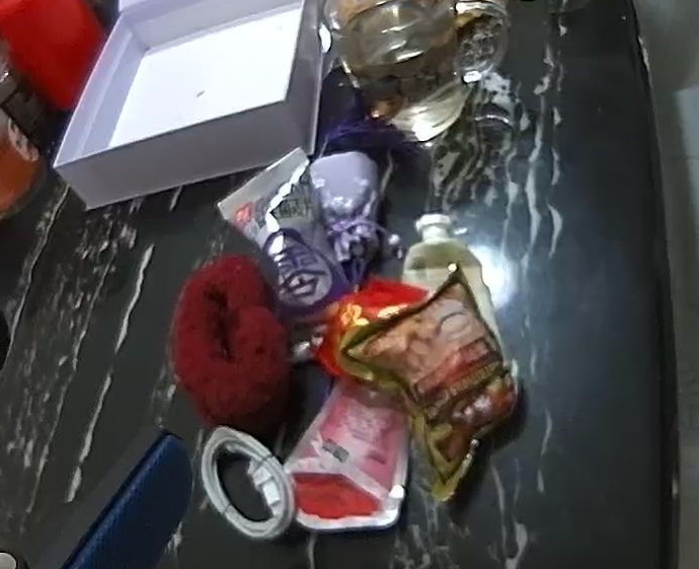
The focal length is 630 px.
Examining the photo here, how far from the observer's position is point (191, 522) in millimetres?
353

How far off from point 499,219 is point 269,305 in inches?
6.07

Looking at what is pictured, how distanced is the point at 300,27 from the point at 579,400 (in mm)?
354

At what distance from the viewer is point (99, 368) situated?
1.428 ft

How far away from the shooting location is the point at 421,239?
0.38m

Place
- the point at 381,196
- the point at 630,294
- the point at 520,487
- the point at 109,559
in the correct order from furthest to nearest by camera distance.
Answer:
the point at 381,196
the point at 630,294
the point at 520,487
the point at 109,559

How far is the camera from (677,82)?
2.577 feet

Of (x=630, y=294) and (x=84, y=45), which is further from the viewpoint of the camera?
(x=84, y=45)

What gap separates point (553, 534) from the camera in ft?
0.94

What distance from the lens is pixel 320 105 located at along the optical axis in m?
0.50

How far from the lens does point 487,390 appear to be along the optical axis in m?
0.30

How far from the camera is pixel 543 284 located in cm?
35.7

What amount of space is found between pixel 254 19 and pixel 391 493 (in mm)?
485

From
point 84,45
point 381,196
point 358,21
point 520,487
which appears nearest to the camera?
point 520,487

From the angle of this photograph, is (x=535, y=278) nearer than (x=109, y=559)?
No

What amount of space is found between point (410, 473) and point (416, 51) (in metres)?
0.25

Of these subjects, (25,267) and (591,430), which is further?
(25,267)

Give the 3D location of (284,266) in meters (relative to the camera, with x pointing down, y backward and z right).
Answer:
(-0.010, -0.361, -0.038)

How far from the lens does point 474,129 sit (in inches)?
17.12

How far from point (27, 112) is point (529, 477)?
58.5 cm

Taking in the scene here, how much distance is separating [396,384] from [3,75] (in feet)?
1.68

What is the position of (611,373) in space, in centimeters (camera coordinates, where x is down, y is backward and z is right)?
(5.0, -31.8, 14.2)

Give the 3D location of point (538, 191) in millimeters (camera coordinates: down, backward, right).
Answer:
(-61, -391, 123)
